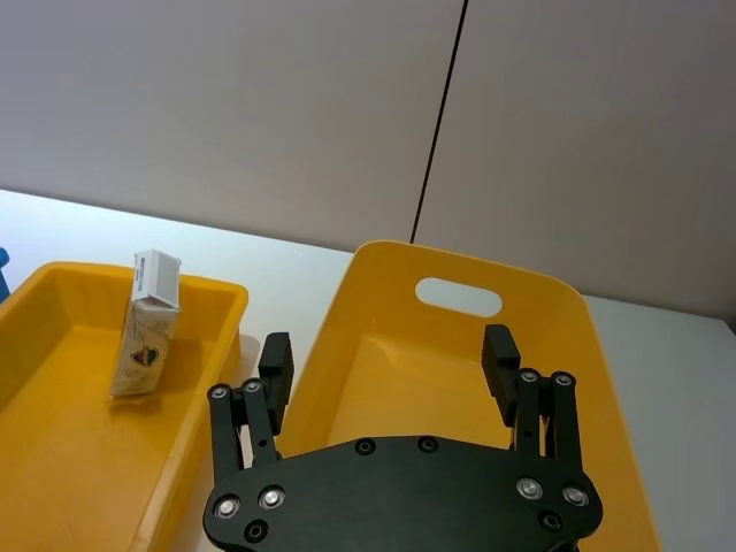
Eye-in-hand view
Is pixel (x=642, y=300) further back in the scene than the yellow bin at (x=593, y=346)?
Yes.
